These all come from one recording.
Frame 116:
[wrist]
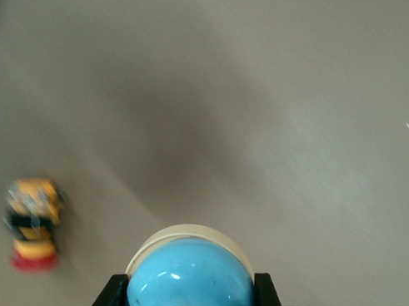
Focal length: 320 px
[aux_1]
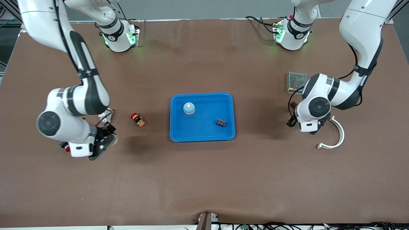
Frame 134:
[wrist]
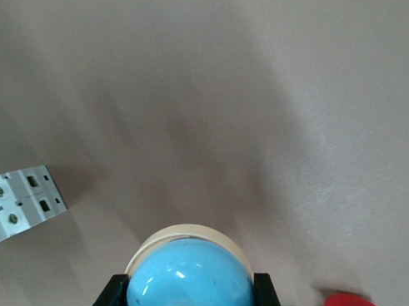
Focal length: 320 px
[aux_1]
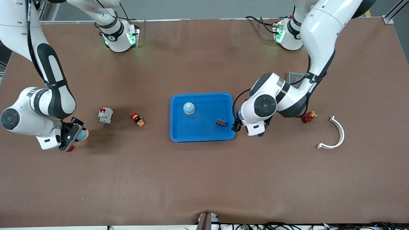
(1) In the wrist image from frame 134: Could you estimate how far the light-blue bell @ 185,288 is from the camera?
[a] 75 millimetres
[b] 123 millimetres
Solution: b
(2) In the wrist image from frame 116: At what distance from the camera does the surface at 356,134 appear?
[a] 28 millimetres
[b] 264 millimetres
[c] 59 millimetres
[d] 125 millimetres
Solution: b
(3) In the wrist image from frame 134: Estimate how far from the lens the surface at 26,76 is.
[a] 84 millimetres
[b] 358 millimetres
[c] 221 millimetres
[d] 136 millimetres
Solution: c
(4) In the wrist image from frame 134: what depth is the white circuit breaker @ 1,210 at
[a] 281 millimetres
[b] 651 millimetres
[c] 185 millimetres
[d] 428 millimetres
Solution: c
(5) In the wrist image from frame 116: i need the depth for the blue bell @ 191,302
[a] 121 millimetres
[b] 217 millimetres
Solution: a
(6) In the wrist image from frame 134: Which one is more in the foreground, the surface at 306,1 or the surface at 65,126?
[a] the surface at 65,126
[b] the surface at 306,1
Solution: b
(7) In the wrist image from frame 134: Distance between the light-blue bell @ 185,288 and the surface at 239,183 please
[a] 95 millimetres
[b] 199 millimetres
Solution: a
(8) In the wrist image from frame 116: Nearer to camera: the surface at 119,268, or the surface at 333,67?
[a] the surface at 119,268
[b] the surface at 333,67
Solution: b
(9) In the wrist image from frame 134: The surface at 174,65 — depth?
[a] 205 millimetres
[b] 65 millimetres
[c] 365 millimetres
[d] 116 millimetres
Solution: a
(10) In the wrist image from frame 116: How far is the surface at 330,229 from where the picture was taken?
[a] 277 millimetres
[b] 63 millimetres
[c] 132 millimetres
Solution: a
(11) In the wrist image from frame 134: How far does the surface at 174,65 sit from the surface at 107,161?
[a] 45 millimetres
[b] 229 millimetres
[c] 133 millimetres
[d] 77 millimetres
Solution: d
